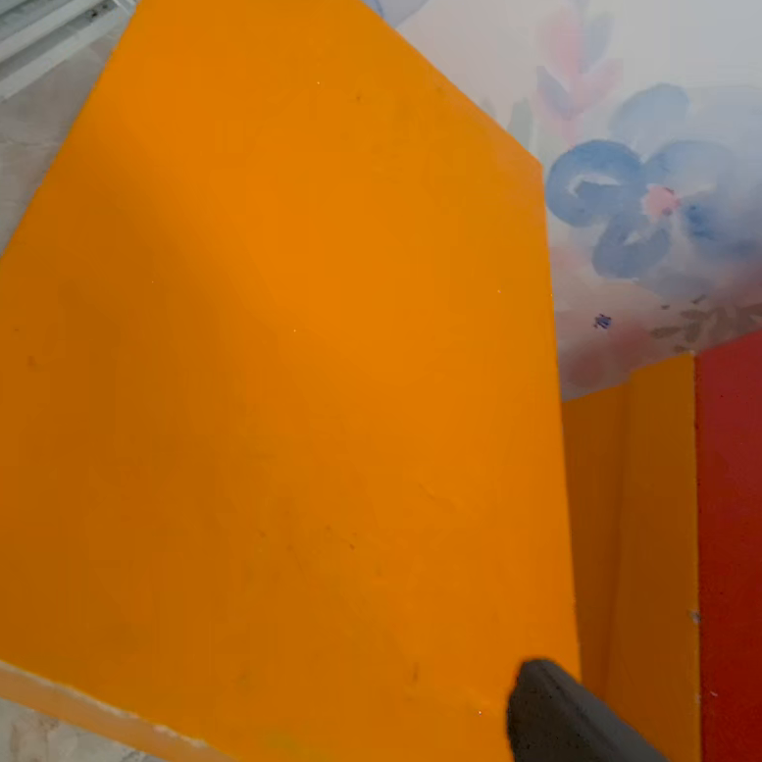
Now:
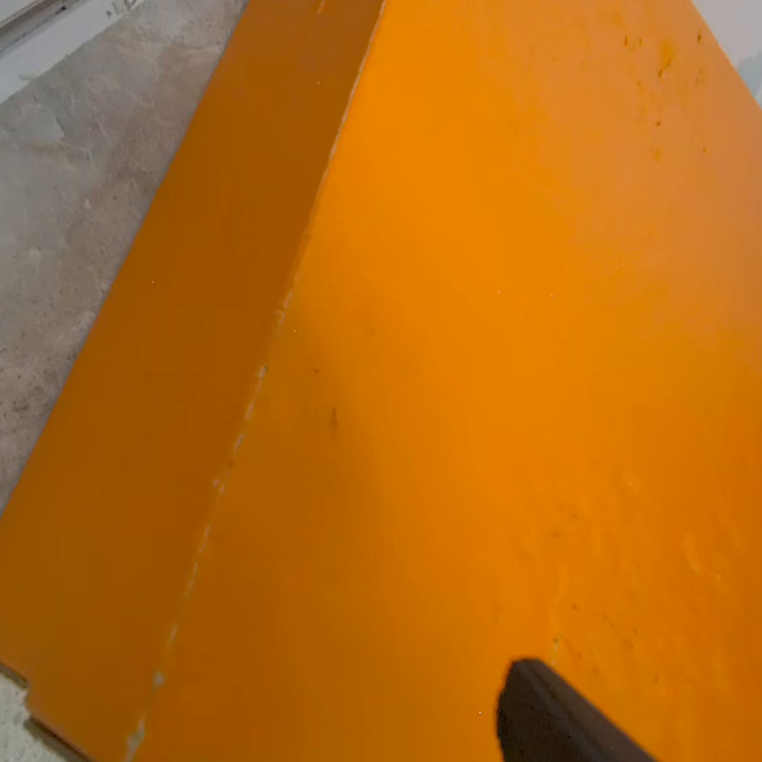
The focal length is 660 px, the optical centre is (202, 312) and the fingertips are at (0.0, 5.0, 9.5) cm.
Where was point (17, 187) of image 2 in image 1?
out of view
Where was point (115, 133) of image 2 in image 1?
out of view
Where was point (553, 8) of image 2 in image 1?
[273, 77]
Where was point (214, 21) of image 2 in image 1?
[51, 122]
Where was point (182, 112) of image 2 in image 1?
[23, 194]
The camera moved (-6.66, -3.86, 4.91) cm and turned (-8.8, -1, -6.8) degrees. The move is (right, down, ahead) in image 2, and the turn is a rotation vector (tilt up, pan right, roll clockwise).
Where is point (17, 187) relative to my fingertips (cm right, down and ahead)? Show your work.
In image 1: out of view, so can't triangulate
Depth by eye: about 22.6 cm
Right of the camera: about -6.3 cm
Down from the camera: about -4.0 cm
Offset = (right, down, depth) - fingertips = (-6.3, -4.0, 22.6) - (0.0, 5.0, 9.5) = (-6.3, -9.0, 13.1) cm
Would closing now pinch that exact spot? no
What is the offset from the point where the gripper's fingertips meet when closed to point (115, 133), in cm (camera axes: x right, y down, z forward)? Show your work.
In image 1: out of view, so can't triangulate
Depth by eye: about 25.2 cm
Right of the camera: about -3.3 cm
Down from the camera: about -6.4 cm
Offset = (right, down, depth) - fingertips = (-3.3, -6.4, 25.2) - (0.0, 5.0, 9.5) = (-3.3, -11.4, 15.7) cm
Would closing now pinch that exact spot? no
